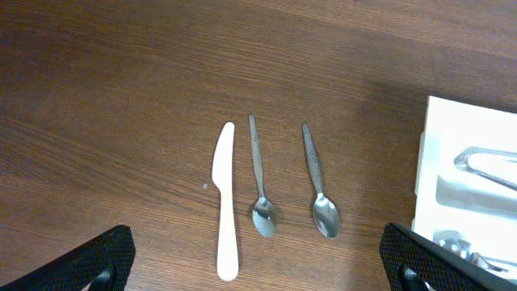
- If the steel spoon @ (x=325, y=214) should be pushed toward the white plastic knife @ (x=221, y=166), do the fingers go on its right or left side in the camera image?
= right
- A pointer held at the steel spoon @ (x=325, y=214) should indicate the white plastic knife @ (x=221, y=166). Which way in the image does it aim horizontally, left or right?
= left
